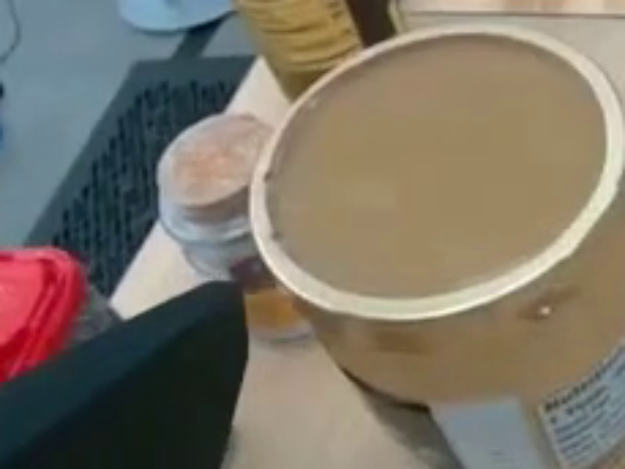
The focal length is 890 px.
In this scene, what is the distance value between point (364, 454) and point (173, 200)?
0.080m

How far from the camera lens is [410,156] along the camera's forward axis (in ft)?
0.507

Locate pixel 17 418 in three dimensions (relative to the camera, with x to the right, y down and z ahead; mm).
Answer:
(-22, 14, 75)

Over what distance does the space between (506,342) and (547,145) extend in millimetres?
36

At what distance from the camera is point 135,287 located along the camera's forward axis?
0.972 ft

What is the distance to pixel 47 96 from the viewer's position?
1.958 metres

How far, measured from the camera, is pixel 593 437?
15.5 cm

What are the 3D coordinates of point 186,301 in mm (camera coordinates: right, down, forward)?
(-13, 7, 100)

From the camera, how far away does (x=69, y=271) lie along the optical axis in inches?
7.74

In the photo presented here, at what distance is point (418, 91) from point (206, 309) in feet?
0.238

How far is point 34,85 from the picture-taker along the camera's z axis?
1995mm

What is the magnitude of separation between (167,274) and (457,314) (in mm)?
180

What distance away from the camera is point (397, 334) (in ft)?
0.437

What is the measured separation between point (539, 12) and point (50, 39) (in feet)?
5.738

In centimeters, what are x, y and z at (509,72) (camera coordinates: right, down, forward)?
(3.4, -2.8, 15.0)

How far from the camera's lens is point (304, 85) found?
285 millimetres

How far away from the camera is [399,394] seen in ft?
0.483

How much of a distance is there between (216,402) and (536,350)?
5.5 centimetres
